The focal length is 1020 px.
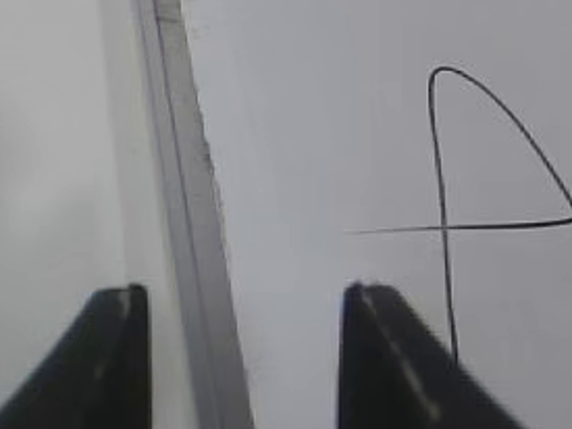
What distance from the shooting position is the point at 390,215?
1.185 feet

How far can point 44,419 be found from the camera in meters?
0.09

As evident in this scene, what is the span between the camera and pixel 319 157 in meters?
0.37

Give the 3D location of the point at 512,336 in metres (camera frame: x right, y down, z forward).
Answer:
(0.072, 0.038, 0.339)

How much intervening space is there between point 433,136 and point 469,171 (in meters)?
0.02

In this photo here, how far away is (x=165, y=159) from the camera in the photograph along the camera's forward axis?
36.9 cm

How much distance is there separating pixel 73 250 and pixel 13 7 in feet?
0.40

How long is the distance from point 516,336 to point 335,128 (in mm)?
98

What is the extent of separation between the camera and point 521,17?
416 millimetres

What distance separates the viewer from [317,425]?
320mm

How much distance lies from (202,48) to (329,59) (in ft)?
0.17

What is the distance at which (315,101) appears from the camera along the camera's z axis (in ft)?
1.27

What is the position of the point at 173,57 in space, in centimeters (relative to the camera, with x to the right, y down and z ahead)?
(-4.4, -6.1, 39.6)

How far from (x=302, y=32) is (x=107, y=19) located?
0.08 meters

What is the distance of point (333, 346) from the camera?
334 mm

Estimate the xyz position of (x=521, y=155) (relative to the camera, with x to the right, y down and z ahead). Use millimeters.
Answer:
(85, -22, 378)

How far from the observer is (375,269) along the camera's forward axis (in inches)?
13.76

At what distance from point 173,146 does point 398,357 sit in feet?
0.92
